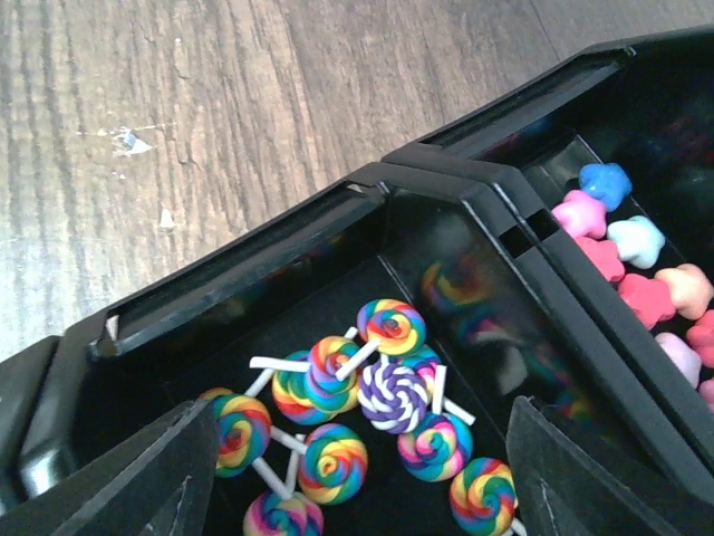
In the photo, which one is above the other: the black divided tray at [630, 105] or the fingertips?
The black divided tray at [630, 105].

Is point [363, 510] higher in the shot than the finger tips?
No.

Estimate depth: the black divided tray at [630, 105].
18.6 cm.

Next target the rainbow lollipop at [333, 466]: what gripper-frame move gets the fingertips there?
Left 1.0 cm, then down 5.5 cm, then forward 3.6 cm.

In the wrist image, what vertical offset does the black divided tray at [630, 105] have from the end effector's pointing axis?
Up 5.6 cm.

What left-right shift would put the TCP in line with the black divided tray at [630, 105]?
Right 11.6 cm.

